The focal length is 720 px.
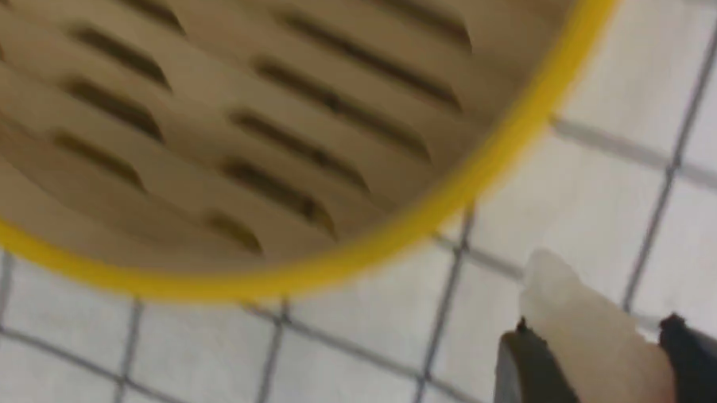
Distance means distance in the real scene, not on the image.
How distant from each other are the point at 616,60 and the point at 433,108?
0.051 m

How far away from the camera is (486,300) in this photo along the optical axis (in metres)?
0.218

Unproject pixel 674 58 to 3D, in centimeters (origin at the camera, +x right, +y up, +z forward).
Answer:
(8.3, 3.8, 19.8)

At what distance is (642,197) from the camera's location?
206 millimetres

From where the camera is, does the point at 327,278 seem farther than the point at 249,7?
No

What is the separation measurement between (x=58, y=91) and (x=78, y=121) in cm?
1.1

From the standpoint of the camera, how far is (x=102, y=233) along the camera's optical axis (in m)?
0.190

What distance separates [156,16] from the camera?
0.675 ft

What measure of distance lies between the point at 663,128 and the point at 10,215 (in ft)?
0.568

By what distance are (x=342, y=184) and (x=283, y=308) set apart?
50 millimetres

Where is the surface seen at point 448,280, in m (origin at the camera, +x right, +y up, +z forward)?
(0.027, -0.024, 0.219)

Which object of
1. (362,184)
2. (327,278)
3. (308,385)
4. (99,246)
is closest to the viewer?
(327,278)

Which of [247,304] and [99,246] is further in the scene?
[247,304]

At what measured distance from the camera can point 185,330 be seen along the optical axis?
235mm

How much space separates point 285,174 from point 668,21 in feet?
0.358

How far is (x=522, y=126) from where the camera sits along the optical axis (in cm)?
14.9

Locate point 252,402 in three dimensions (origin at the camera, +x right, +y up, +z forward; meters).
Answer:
(-0.035, -0.067, 0.236)

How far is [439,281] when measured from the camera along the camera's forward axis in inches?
8.64

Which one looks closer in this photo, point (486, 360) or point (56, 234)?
point (56, 234)

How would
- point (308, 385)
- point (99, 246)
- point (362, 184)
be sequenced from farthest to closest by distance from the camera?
point (308, 385) > point (362, 184) > point (99, 246)

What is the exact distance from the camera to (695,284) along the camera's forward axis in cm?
20.9

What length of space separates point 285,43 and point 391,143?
0.040 meters

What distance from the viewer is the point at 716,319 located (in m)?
0.209
